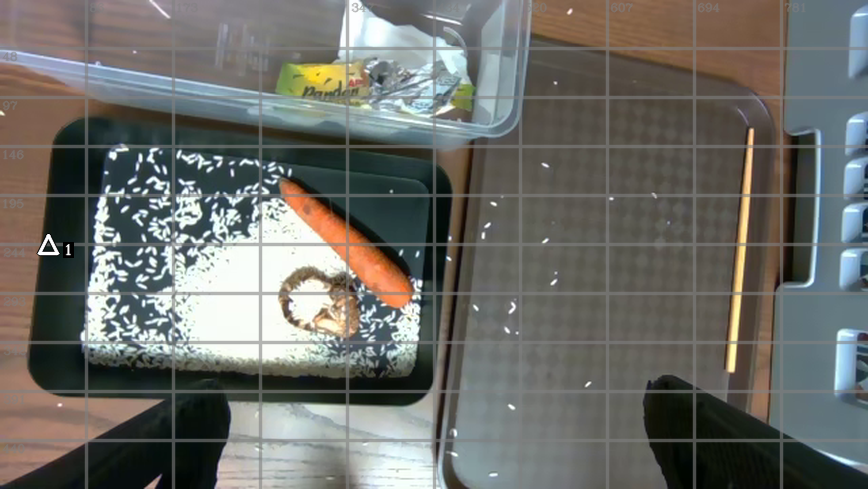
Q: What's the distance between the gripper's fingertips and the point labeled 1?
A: Estimated at 34.3 centimeters.
